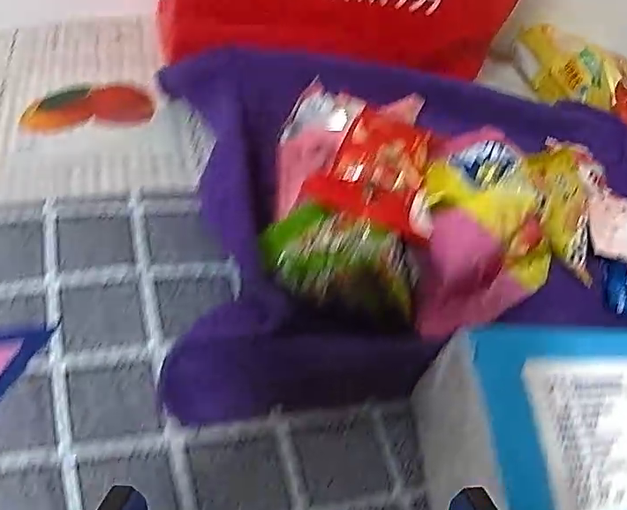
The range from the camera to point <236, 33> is 311 millimeters.
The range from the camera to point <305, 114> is 264 millimeters.
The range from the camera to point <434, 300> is 232 millimeters.
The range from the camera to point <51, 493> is 168 millimeters.
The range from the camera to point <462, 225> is 233 millimeters.
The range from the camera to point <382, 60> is 350 millimeters.
